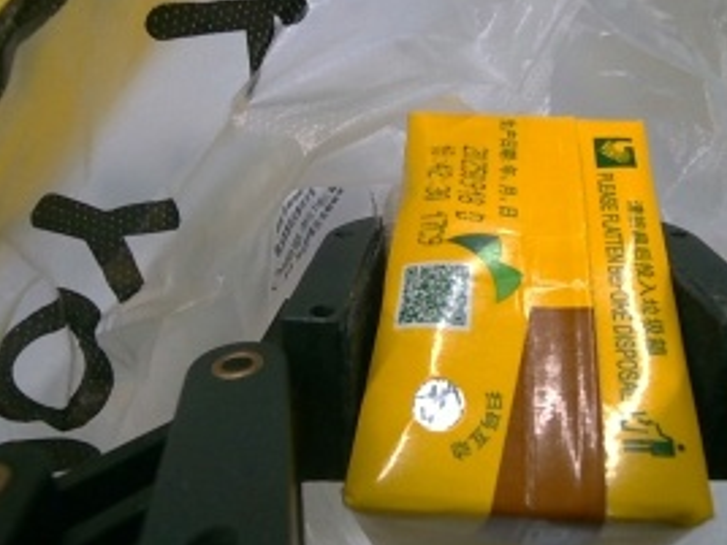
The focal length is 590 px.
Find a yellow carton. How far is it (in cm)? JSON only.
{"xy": [527, 421], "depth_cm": 7.3}
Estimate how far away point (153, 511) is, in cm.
5.0
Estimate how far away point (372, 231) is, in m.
0.10
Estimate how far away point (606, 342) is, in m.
0.08
